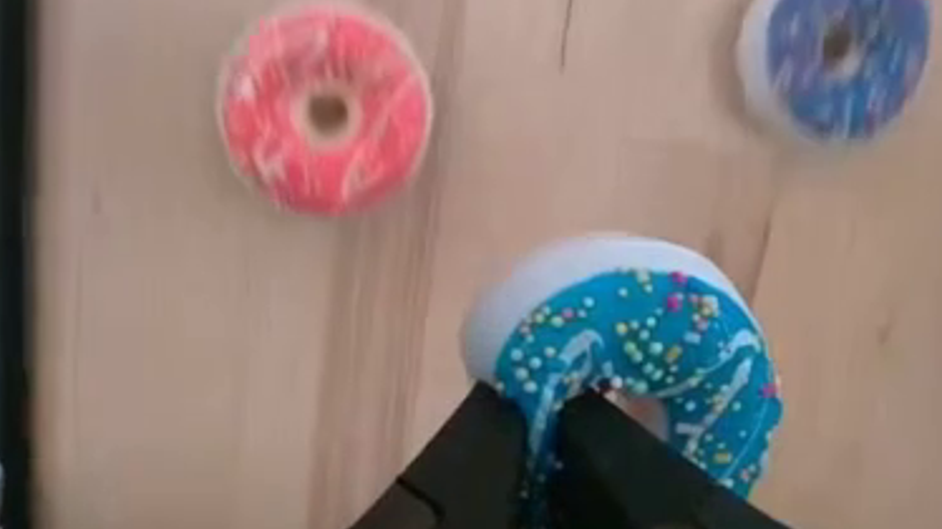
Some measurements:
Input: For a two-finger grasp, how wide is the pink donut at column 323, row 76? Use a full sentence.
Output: The pink donut at column 323, row 76 is approximately 46 mm in width.
